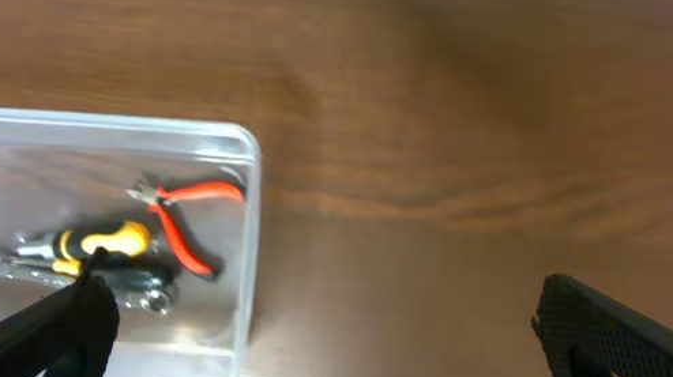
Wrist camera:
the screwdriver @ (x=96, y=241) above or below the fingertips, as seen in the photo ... Above.
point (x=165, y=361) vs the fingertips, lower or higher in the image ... Lower.
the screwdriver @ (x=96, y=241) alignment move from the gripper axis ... 0.184 m to the left, then 0.143 m down.
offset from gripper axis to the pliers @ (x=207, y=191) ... 0.100 m to the left, then 0.118 m down.
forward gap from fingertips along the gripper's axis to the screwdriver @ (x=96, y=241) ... 0.218 m.
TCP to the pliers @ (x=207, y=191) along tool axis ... 0.255 m.
